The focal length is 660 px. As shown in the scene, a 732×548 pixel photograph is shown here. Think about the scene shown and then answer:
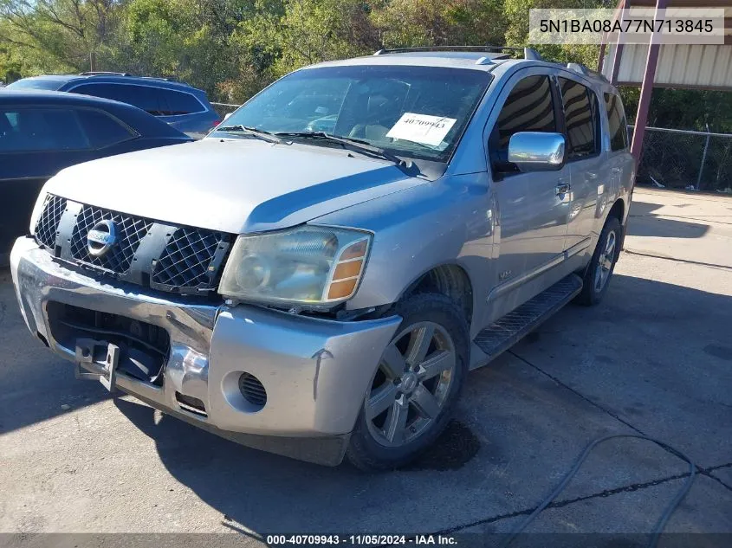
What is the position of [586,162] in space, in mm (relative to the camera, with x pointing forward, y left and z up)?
(4938, -1647, 836)

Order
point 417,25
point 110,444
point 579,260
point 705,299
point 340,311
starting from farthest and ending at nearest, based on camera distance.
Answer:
point 417,25
point 705,299
point 579,260
point 110,444
point 340,311

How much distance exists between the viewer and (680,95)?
59.4 feet

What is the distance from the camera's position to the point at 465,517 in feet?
9.43

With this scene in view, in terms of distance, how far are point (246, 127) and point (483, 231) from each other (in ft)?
5.49

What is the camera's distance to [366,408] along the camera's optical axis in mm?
2816

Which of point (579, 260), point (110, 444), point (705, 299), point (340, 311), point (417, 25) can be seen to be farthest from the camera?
point (417, 25)

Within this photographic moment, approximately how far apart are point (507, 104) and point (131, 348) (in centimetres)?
247

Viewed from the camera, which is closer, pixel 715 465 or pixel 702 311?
pixel 715 465

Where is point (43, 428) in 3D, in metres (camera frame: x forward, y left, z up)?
(3.44, 1.68, -0.81)

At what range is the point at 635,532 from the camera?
112 inches

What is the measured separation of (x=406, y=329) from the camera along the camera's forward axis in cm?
287

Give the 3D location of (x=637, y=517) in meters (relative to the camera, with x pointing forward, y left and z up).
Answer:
(2.95, -1.21, -1.09)

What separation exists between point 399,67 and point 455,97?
50cm

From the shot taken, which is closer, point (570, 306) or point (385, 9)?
point (570, 306)

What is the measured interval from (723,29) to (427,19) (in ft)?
25.9

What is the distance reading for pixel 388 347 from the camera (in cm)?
286

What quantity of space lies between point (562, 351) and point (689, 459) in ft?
4.94

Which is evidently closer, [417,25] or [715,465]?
[715,465]

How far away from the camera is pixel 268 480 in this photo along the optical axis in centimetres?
308

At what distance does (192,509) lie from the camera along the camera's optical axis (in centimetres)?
285

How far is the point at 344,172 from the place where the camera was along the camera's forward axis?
3.06 metres

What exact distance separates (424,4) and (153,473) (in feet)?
58.6
